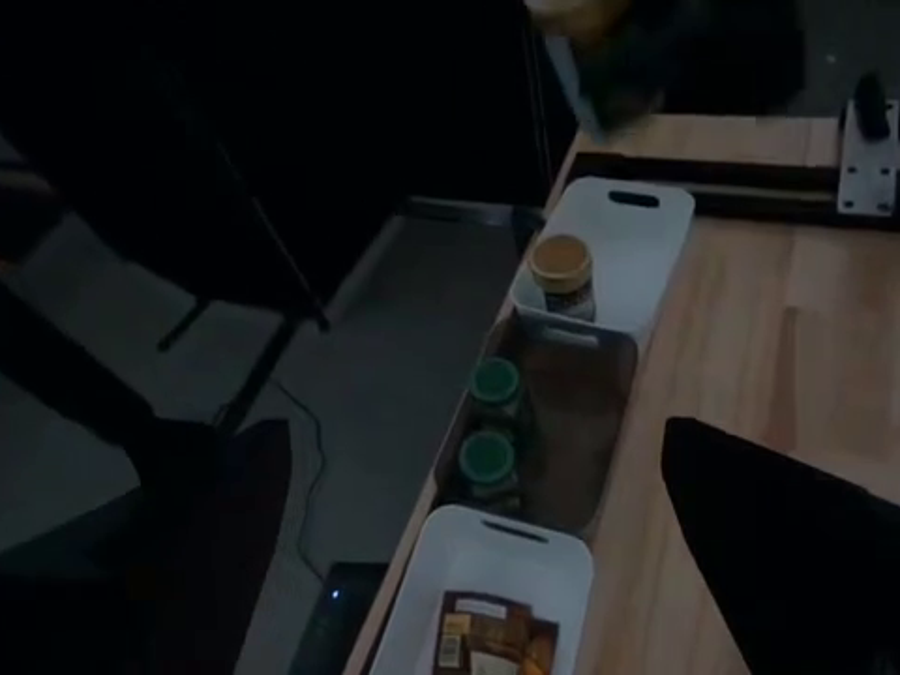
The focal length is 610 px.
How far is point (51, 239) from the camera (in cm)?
279.1
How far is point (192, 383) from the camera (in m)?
2.03
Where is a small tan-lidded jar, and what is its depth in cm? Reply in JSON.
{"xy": [561, 255], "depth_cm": 58.6}
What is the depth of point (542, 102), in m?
1.65
